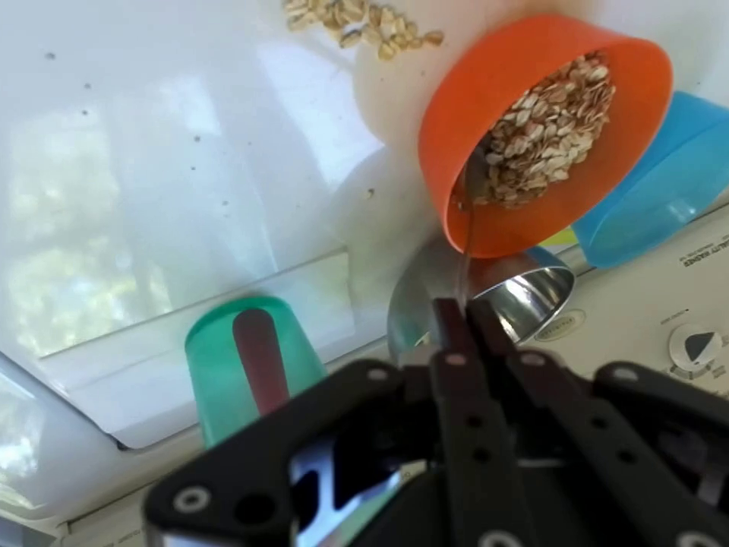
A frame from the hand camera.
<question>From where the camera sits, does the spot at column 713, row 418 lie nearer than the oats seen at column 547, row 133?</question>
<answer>Yes.</answer>
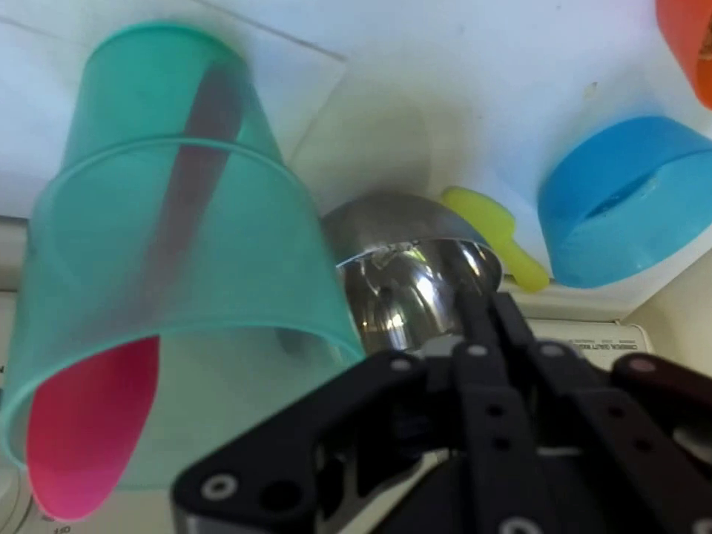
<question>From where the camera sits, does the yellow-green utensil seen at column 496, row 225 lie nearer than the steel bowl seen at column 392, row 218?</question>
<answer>No.</answer>
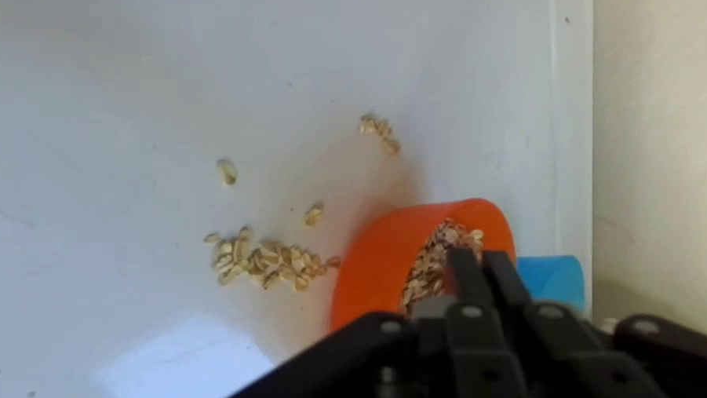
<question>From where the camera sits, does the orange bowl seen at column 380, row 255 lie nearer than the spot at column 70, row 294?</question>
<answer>No.</answer>
